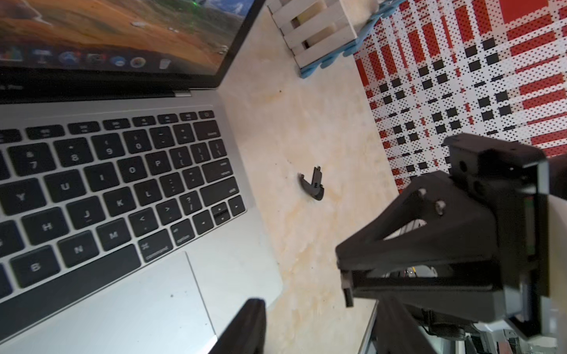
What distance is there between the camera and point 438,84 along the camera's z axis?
1.846 feet

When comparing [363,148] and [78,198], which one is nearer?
[78,198]

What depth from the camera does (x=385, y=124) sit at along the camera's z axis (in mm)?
668

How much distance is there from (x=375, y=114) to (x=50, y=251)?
2.172ft

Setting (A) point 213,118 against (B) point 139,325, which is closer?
(B) point 139,325

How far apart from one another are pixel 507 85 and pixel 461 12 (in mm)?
172

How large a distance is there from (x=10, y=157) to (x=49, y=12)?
0.08m

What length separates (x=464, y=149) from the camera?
13.8 centimetres

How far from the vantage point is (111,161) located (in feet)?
0.66

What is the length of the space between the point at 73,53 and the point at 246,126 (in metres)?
0.16

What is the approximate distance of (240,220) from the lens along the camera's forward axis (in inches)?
10.62

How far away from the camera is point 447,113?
575 millimetres

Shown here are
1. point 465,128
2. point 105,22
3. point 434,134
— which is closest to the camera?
point 105,22

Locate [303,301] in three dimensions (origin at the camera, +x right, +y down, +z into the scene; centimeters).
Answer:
(2.6, 14.1, 32.6)

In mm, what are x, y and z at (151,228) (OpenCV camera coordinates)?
(-95, 35, 212)

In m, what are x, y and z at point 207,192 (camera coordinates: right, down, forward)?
(-0.066, 0.012, 0.249)

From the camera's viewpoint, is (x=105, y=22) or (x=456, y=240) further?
(x=105, y=22)

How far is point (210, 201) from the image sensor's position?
249 millimetres

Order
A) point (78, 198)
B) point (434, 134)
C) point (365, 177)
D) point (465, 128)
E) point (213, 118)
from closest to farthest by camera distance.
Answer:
point (78, 198) → point (213, 118) → point (365, 177) → point (465, 128) → point (434, 134)

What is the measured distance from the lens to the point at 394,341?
0.241ft

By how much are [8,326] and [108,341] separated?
4.7 centimetres

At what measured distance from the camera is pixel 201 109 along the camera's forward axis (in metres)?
0.26

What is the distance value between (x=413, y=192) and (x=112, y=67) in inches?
8.43
